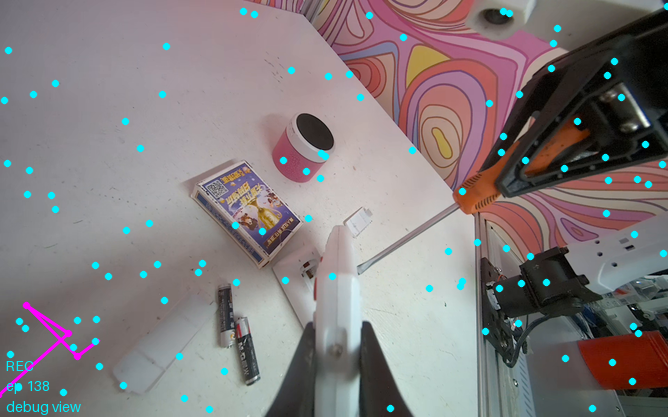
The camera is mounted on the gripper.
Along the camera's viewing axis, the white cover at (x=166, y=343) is 154 mm out.
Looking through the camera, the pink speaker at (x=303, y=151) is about 265 mm away.
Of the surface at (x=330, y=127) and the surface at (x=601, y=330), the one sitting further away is the surface at (x=601, y=330).
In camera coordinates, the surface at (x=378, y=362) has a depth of 69 mm.
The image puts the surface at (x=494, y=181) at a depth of 162 mm.
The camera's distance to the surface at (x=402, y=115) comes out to 686 mm.
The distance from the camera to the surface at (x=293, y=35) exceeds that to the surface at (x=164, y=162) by 308 mm.
